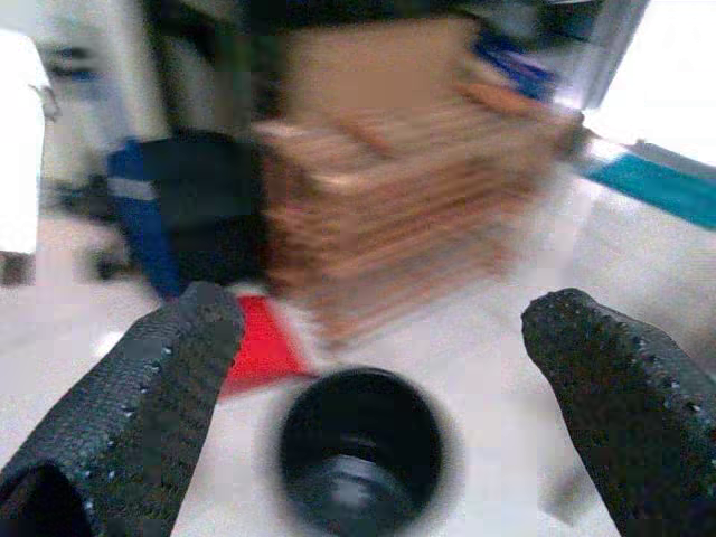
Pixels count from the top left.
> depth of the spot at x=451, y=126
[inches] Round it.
35 inches
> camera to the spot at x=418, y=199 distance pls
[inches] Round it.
38 inches
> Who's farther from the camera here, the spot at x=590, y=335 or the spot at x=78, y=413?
the spot at x=590, y=335
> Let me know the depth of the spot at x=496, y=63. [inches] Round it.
45 inches
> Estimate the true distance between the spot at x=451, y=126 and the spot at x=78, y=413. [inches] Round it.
36 inches
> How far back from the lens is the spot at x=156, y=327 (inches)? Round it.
3 inches
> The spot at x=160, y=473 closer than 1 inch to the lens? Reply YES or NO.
NO
